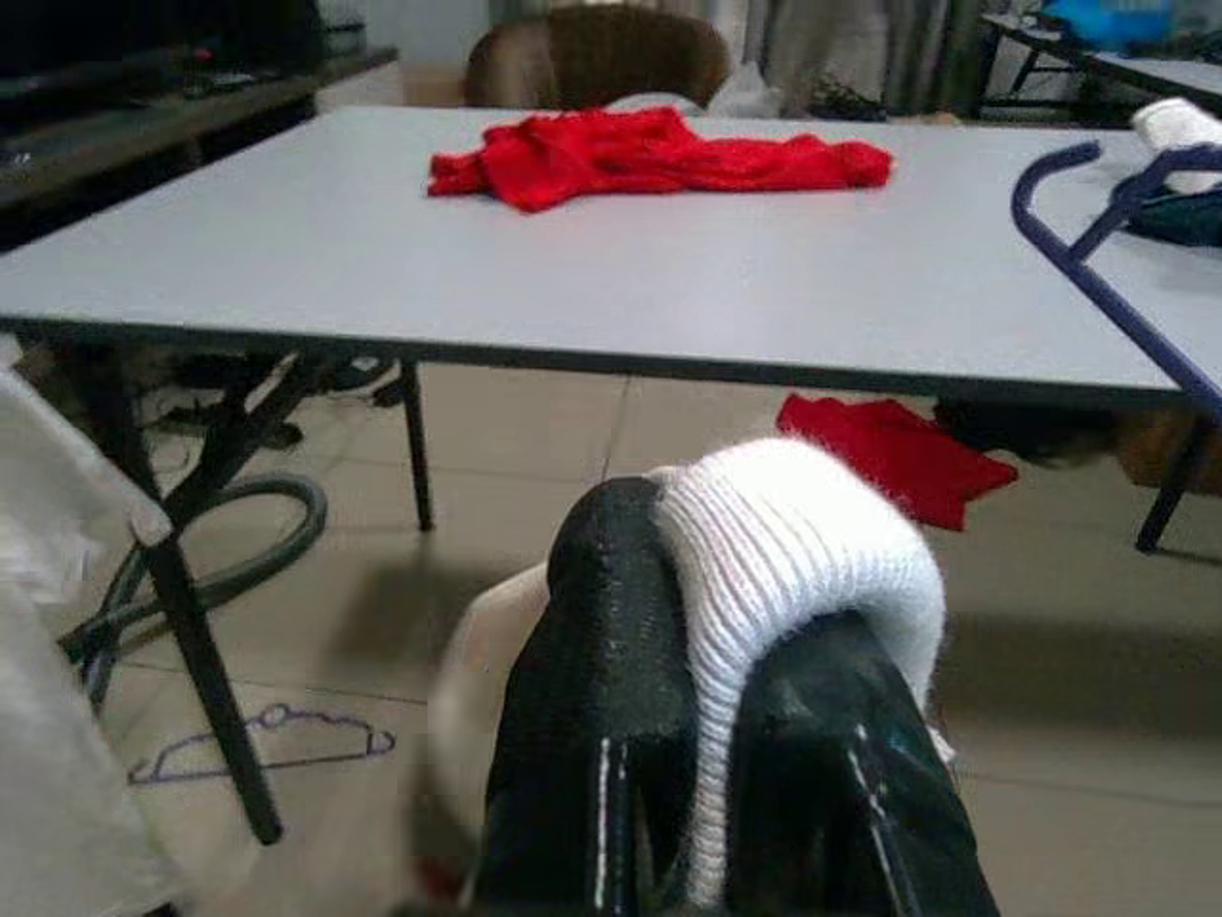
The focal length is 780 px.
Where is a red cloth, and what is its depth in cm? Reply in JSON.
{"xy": [537, 163], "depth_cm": 70.6}
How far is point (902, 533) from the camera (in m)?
0.07
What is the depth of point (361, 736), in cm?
103.6
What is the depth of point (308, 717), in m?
1.06
